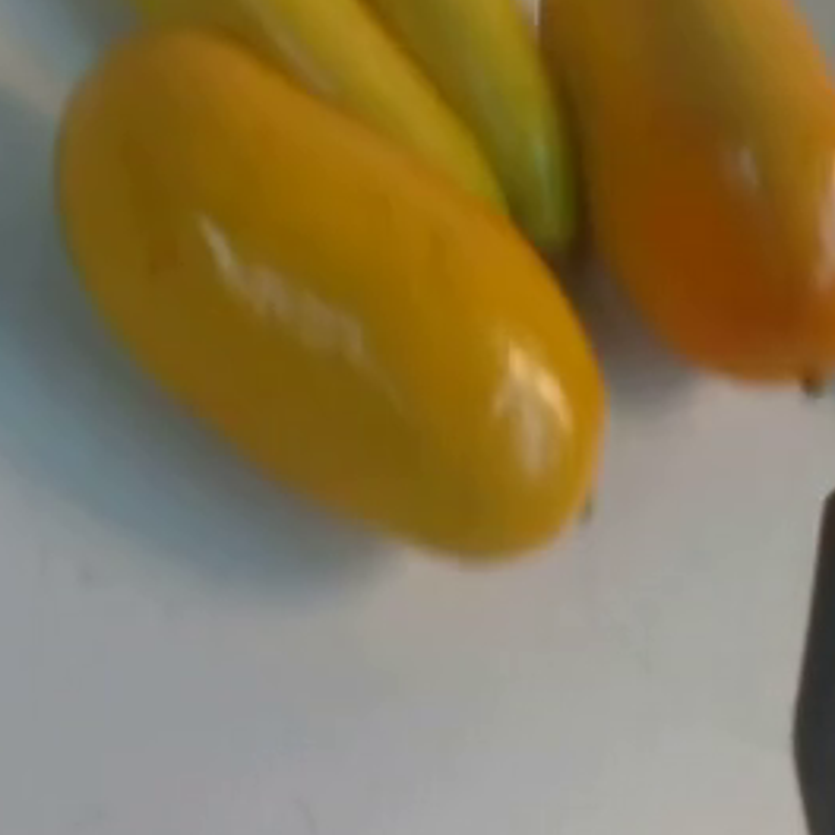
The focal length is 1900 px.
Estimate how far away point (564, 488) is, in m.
0.321
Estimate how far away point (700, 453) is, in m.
0.401
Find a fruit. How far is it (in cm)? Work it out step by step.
Position in the image: (365, 330)
Edges: (61, 132), (589, 479)
Size in the image = √((589 - 61)² + (479 - 132)²) = 632 px
True size ≈ 11.0 cm
Depth = focal length × true size / size in the image = 1900 × 11.0 / 632 = 33.1 cm
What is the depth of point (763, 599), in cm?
38.6
